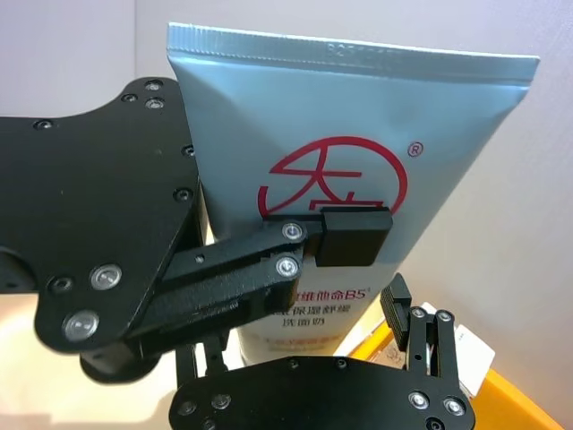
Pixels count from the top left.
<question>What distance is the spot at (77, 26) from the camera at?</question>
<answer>53 cm.</answer>
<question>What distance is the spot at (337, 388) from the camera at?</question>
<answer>11 cm.</answer>
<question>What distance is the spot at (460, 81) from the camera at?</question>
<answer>7 cm.</answer>
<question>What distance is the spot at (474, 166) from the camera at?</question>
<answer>30 cm.</answer>
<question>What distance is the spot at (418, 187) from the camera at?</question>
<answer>9 cm.</answer>
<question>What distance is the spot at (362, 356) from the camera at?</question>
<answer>31 cm.</answer>
